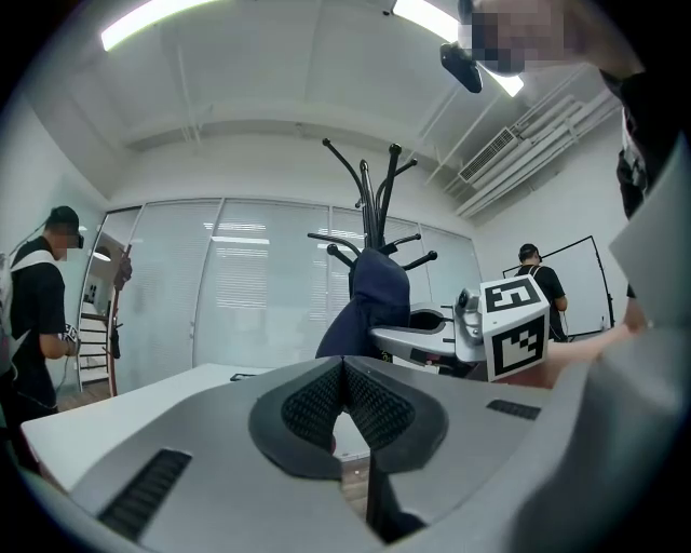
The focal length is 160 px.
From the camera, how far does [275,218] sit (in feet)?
4.294

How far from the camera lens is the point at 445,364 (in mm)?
145

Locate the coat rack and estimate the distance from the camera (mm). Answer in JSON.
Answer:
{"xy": [371, 205], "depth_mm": 380}

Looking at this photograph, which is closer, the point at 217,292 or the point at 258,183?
the point at 217,292

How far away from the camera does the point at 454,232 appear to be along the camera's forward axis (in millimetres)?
1885

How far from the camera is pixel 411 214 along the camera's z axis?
1731mm

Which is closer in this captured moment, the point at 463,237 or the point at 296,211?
the point at 296,211

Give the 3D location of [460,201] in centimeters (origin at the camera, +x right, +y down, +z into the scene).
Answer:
(180.8, -118.0, 210.5)

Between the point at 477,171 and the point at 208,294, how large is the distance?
9.636 feet

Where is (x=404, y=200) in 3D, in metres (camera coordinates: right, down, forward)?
(0.701, -0.901, 1.756)

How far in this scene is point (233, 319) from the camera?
3.417ft

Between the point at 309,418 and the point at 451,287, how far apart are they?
2072mm

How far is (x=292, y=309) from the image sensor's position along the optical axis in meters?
1.181

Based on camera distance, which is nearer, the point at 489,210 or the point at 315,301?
the point at 315,301

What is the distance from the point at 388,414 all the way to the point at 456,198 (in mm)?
2998

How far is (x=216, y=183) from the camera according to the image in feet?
4.057

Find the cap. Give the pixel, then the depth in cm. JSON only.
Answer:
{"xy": [371, 302], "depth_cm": 19.5}

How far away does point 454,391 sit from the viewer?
5.3cm

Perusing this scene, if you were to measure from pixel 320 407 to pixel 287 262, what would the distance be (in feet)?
4.175
